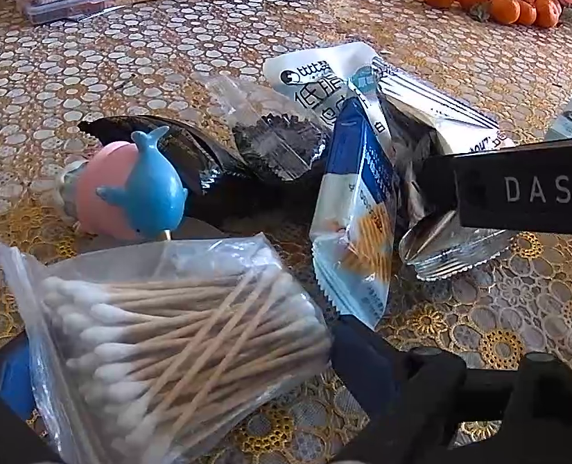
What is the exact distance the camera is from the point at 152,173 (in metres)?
0.162

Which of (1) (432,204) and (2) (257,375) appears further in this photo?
(1) (432,204)

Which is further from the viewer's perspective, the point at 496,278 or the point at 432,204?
the point at 496,278

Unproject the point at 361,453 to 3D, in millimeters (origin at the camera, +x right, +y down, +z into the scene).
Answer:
(12, 31, 68)

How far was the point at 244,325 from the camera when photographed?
0.137m

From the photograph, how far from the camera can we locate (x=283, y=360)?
0.445ft

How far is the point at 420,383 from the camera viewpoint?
3.53 inches

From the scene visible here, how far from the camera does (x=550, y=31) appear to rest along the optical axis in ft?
1.596

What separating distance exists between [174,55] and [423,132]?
20.5 centimetres

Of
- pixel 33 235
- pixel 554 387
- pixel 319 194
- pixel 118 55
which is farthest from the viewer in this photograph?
pixel 118 55

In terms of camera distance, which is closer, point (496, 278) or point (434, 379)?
point (434, 379)

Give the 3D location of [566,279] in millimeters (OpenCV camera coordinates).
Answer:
(132, 23, 216)

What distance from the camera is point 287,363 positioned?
0.446 feet

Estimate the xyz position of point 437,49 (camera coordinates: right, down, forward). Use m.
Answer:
(0.127, -0.144, 0.391)

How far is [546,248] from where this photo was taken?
0.751 ft

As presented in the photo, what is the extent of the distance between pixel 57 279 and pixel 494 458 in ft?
0.362

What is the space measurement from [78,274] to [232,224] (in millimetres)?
94

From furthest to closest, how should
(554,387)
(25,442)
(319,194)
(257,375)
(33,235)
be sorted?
1. (33,235)
2. (319,194)
3. (257,375)
4. (554,387)
5. (25,442)

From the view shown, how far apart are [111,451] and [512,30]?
1.673 feet

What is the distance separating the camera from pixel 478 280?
211 mm

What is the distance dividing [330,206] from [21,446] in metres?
0.129

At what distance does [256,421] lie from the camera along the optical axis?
0.156 m

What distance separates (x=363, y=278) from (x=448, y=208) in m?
0.046
